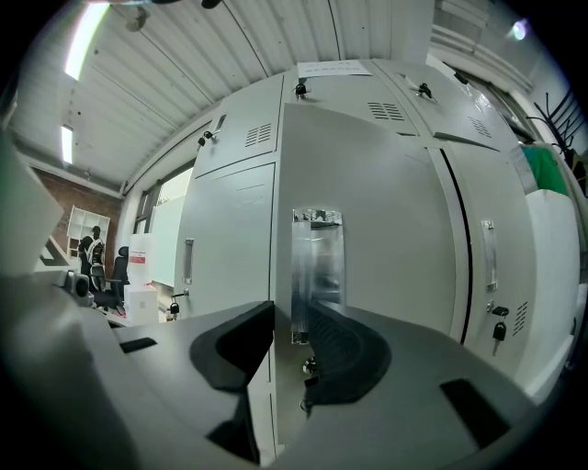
The point at [290, 274] closer than the point at [266, 195]? Return a boolean.
true
Please report the distance between the lens and the point at [351, 316]. Report lengths in centimeters. No need to be exact. Just the number.
7
Answer this for the image: the point at [267, 181] closer to the camera than the point at [299, 282]? Return a boolean.
false
Of the two, the point at [252, 214] and the point at [204, 130], which is closest to the camera?
point at [252, 214]
Estimate the real-world distance between the point at [267, 181] and the point at [299, 282]. Report lengths in centimeters. No need to be exact. Just the number.
21
